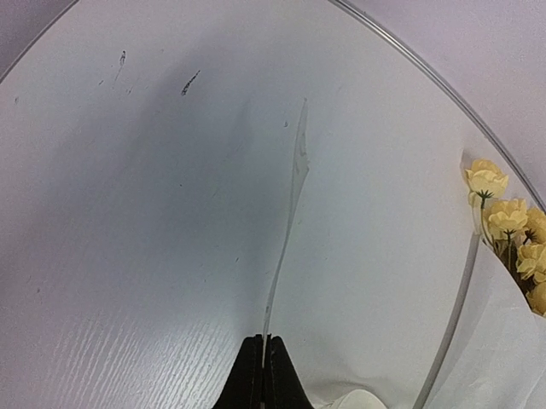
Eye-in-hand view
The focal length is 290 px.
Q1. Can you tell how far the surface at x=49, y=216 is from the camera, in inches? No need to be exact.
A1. About 7 in.

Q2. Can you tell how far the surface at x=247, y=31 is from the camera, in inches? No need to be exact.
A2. About 9 in.

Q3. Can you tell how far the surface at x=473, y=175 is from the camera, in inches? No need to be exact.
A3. About 10 in.

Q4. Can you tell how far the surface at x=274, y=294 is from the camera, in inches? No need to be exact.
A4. About 8 in.

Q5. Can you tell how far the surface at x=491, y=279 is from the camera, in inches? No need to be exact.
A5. About 11 in.

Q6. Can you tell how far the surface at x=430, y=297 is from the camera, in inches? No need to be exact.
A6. About 9 in.

